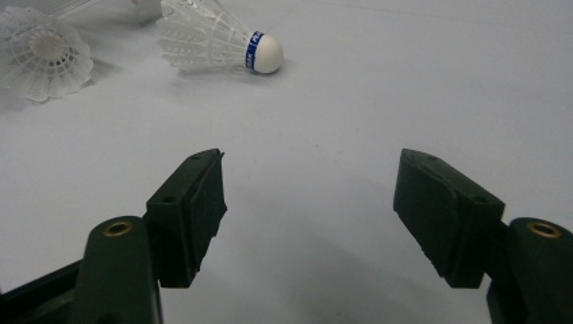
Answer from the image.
Relative to the camera, the surface at (429, 138) is deeper than the surface at (276, 307) by 4.7 centimetres.
Looking through the camera, the surface at (119, 142) is about 18.3 centimetres away.
The surface at (314, 278) sits 11.9 centimetres from the camera.
Measured from the camera, the surface at (460, 31) is 22.7 centimetres away.
Along the camera's viewing axis, the surface at (319, 137) is 17.0 centimetres out.
The direct distance between the surface at (460, 31) and the surface at (119, 142) works out to 26.0 centimetres.
Seen from the camera, the surface at (80, 132) lies at a depth of 19.3 centimetres.
